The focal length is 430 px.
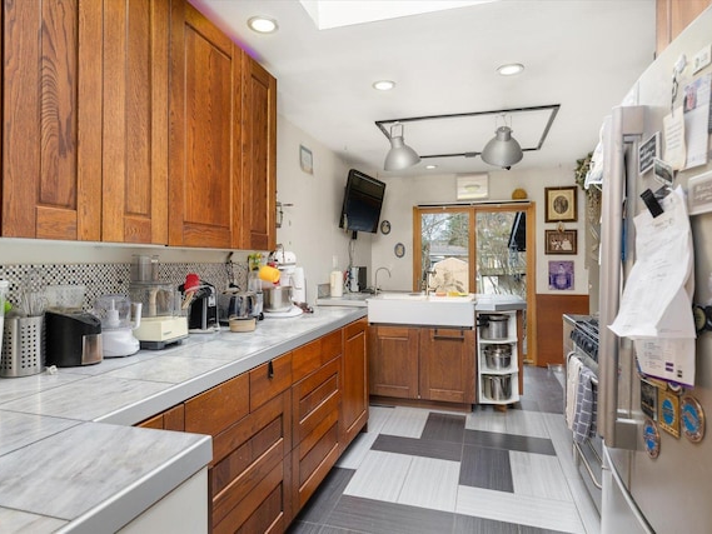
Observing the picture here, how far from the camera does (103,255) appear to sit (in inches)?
68.7

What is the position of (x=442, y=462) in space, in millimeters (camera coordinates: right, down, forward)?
(532, 1207, 2705)

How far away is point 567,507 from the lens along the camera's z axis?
221cm

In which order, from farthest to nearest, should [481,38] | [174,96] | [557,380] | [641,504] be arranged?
[557,380] → [481,38] → [174,96] → [641,504]

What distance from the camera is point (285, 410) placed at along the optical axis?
1844 millimetres

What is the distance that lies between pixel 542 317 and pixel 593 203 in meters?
1.40

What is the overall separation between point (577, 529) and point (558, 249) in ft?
12.3

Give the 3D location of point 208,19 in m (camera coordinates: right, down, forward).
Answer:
(-0.65, -1.09, 1.89)

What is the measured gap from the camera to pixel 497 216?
5.46 m

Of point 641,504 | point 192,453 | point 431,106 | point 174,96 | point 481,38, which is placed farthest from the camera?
point 431,106

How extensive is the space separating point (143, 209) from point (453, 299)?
267 cm

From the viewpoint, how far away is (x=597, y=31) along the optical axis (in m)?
2.10

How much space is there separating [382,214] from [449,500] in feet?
13.0

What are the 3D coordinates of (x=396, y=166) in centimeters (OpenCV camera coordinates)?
(30, -77, 334)

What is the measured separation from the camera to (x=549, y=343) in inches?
202

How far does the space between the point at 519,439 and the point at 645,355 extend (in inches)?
89.0

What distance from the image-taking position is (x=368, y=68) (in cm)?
247

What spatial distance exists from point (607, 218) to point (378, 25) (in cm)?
139

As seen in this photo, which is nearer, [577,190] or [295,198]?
[295,198]

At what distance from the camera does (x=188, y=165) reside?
1755 mm

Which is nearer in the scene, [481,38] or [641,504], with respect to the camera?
[641,504]

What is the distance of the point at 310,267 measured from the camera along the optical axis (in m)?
3.80

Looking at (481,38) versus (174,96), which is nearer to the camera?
(174,96)
